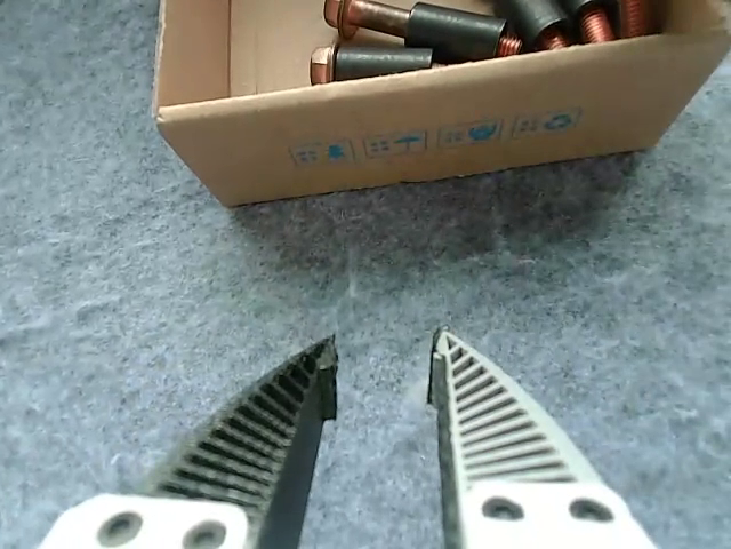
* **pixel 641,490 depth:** 14 cm
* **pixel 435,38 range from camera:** 18 cm
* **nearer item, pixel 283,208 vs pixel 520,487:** Pixel 520,487
